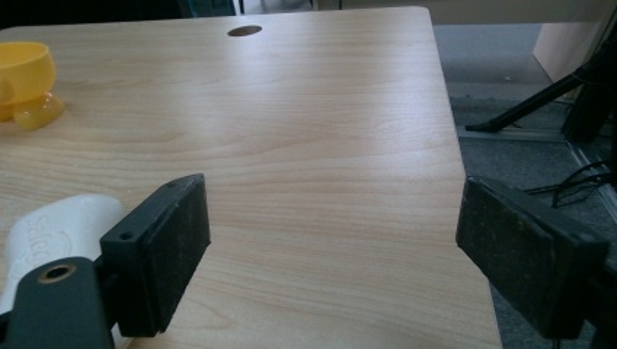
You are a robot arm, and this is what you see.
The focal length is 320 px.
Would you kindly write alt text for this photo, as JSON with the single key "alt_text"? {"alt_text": "Two black gripper fingers above a pale tabletop, with a yellow item and a rounded white object on the left."}
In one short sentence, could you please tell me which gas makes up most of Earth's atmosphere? Nitrogen makes up most of Earth's atmosphere.
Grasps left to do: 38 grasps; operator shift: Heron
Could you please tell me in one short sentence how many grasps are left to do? There are 38 grasps left to do.
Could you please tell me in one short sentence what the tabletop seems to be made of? The tabletop seems to be made of wood or a wood-grain laminate.
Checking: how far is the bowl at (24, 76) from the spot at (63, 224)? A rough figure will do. 19 centimeters.
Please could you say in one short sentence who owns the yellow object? I'm afraid the photo can't tell me who owns it.
